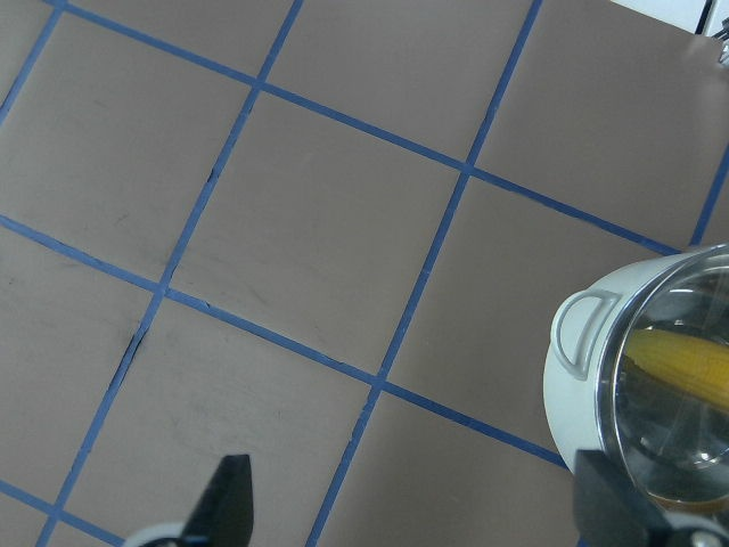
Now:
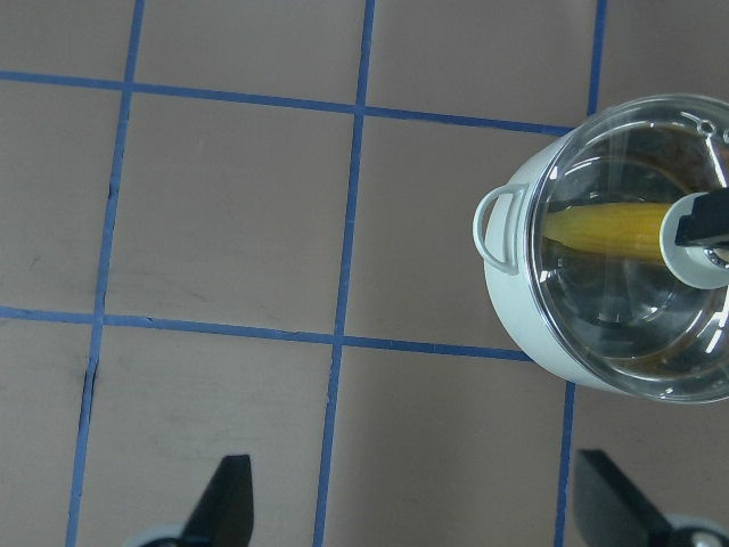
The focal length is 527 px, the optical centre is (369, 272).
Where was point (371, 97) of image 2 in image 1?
[482, 160]
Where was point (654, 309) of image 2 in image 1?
[706, 456]
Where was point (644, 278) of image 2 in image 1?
[706, 423]
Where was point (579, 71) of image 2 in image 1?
[694, 195]
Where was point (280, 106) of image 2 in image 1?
[393, 143]
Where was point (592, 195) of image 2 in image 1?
[677, 323]
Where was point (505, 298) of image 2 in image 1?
[561, 398]
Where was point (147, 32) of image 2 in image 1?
[292, 40]
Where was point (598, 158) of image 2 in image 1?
[700, 289]
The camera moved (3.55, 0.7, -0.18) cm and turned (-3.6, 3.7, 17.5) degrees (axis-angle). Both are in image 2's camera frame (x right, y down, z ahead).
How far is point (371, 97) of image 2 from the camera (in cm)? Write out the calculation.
Same point in image 1: (482, 160)
Lens distortion: small
Corrected for the turn = (482, 160) rotated by (3.6, -3.7, -17.5) degrees = (405, 103)
Shift in x = 405 - 371 = 34 px
Pixels from centre = 405 - 369 = 36 px
Depth = (focal length * move right - pixels from centre * move ahead) / shift = (527 * 3.55 - 36 * (-0.18)) / 34 = (1870.85 - (-6.48)) / 34 = 1877.33 / 34 = 55.2 cm
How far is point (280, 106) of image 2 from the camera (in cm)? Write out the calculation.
Same point in image 1: (393, 143)
Lens distortion: small
Corrected for the turn = (393, 143) rotated by (3.6, -3.7, -17.5) degrees = (314, 111)
Shift in x = 314 - 280 = 34 px
Pixels from centre = 314 - 369 = -55 px
Depth = (focal length * move right - pixels from centre * move ahead) / shift = (527 * 3.55 - (-55) * (-0.18)) / 34 = (1870.85 - 9.9) / 34 = 1860.95 / 34 = 54.7 cm
